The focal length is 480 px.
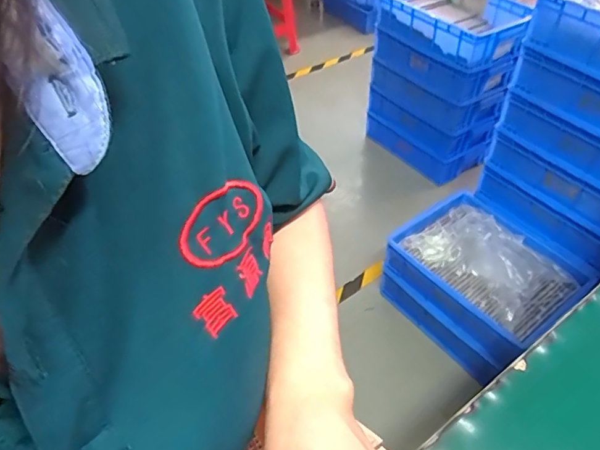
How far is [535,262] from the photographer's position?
3.501ft

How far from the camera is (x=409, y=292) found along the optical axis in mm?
1157

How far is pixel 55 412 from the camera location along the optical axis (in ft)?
0.542

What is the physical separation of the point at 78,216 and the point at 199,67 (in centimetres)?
7.5

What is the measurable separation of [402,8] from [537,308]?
891 mm

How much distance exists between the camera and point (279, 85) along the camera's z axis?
0.897 ft

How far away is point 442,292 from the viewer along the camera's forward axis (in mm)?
1063

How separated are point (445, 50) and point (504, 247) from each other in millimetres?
565

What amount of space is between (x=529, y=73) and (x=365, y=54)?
1.246 m

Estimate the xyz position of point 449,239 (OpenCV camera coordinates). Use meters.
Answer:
(0.358, 0.036, 1.119)

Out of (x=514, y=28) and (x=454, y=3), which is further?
(x=454, y=3)

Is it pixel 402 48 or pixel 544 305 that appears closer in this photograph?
pixel 544 305

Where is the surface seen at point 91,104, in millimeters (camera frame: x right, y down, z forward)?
(-61, -36, 151)

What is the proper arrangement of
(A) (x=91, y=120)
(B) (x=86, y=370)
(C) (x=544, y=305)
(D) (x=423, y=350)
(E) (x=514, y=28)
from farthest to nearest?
(E) (x=514, y=28) > (D) (x=423, y=350) > (C) (x=544, y=305) > (B) (x=86, y=370) > (A) (x=91, y=120)

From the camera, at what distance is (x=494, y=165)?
1127mm

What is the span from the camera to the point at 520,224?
113.8 cm

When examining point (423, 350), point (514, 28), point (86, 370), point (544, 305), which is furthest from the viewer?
point (514, 28)

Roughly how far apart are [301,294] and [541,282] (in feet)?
2.975

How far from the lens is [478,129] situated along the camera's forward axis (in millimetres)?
1456

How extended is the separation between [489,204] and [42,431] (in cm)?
118.2

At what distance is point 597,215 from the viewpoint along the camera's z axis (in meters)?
0.966

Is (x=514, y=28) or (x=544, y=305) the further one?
(x=514, y=28)

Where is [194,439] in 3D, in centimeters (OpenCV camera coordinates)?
(-4.7, 9.8, 22.0)
